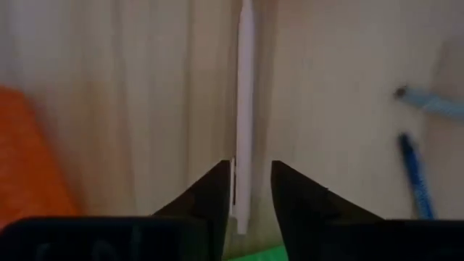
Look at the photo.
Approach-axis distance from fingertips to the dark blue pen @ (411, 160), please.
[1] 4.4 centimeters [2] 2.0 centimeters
1
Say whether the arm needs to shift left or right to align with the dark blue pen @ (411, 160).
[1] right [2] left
1
